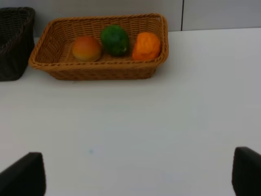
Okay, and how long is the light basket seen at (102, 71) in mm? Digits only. 303
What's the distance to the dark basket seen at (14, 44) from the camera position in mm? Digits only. 549
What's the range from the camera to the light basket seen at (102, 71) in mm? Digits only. 549
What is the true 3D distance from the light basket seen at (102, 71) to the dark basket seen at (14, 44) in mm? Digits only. 201
